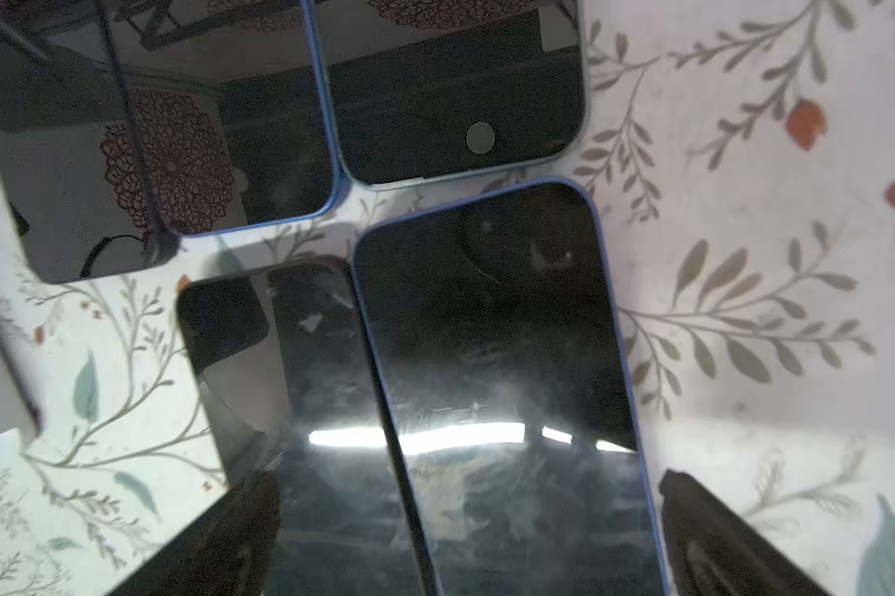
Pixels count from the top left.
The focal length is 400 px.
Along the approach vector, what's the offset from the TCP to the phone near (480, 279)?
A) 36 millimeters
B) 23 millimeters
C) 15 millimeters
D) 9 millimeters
A

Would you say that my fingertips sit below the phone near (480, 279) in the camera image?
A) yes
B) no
A

